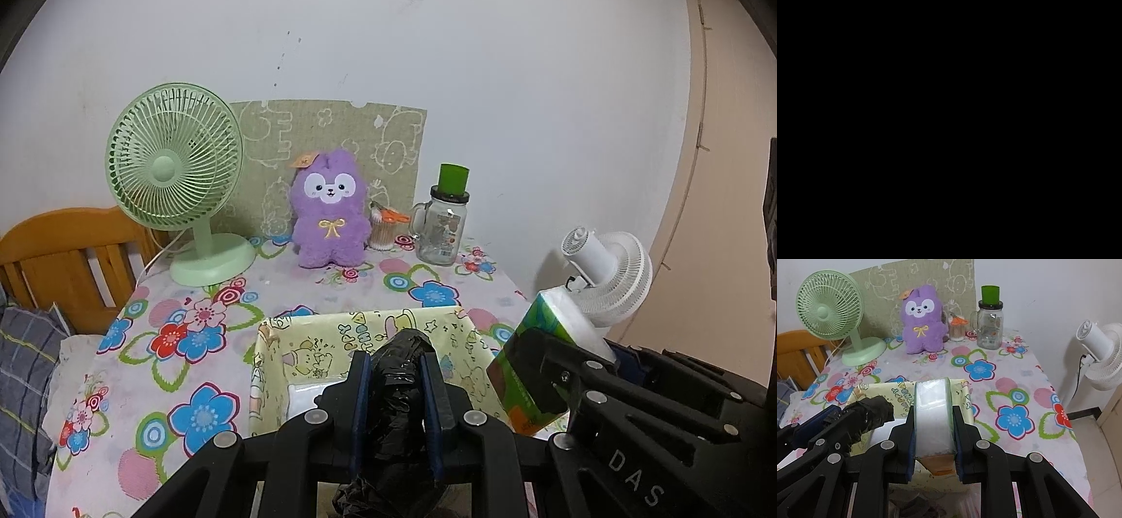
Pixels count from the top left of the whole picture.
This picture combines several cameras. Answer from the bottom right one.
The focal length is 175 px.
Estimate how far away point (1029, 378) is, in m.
0.389
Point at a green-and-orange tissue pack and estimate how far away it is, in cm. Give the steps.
Position in the image: (932, 417)
Opposite edges: (914, 429), (953, 425)
Size in pixels = sqrt((953 - 914)**2 + (429 - 425)**2) = 39 px
Real size ~ 2.2 cm
Distance = focal length * real size / size in pixels = 175 * 2.2 / 39 = 9.9 cm
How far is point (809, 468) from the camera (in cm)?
6.6
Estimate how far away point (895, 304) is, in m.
0.599
